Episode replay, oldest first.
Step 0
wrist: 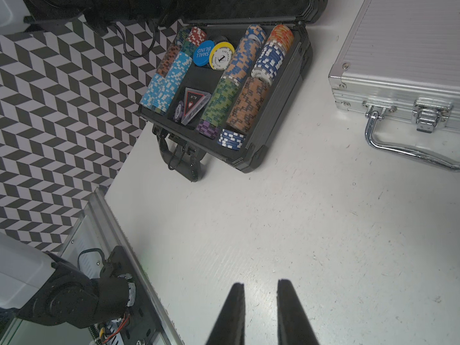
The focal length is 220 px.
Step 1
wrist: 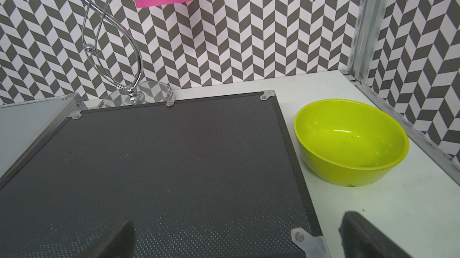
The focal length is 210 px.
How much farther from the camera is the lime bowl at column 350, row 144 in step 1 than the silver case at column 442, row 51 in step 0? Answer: 4 inches
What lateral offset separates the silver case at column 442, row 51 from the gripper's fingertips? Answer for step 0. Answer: Right 7 inches
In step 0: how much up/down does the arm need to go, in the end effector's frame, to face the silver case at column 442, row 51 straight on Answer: Up 3 inches
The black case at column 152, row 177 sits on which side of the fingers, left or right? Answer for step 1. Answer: Left
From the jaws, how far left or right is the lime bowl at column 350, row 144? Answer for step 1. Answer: Right 7 inches
